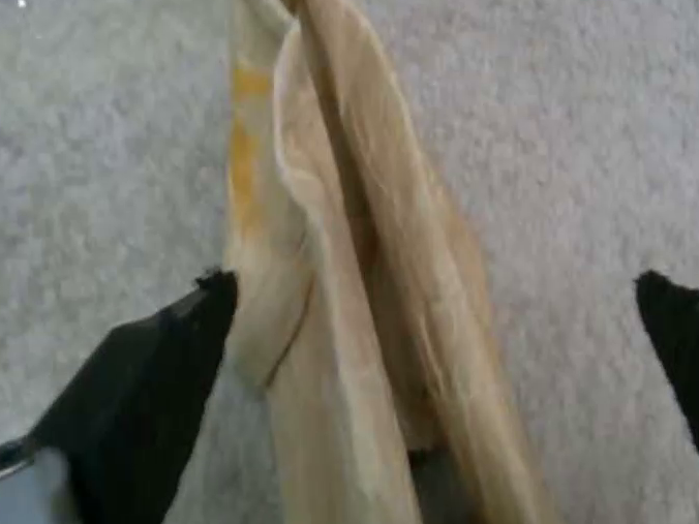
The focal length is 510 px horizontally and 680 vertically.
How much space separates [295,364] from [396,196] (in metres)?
0.036

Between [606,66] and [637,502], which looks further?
[606,66]

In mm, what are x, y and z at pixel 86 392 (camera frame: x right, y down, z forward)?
(-41, 15, 82)

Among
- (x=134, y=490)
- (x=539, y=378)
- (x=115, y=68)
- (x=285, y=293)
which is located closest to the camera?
(x=134, y=490)

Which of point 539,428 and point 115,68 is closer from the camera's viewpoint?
point 539,428

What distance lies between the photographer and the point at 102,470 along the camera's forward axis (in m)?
0.073

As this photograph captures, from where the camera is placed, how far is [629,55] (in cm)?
19.5

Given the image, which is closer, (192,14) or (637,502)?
(637,502)

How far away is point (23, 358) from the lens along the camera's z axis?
13.5cm

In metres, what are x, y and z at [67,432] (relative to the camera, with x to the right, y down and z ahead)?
(-0.039, 0.018, 0.074)

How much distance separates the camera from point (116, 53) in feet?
0.593

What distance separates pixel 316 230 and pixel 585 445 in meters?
0.086

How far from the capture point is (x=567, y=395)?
0.444 feet

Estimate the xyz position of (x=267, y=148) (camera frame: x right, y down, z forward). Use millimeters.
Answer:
(-19, -20, 121)

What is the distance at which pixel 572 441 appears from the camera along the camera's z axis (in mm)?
130

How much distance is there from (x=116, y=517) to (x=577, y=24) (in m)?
0.206

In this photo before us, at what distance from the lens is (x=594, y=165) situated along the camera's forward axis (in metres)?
0.171

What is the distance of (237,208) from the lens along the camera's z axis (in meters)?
0.131

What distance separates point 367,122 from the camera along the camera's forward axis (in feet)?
0.395

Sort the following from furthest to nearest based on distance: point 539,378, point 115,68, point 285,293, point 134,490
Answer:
point 115,68, point 539,378, point 285,293, point 134,490

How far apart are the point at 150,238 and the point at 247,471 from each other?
60mm

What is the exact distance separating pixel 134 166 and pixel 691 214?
0.183 meters

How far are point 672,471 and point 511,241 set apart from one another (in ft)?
0.219
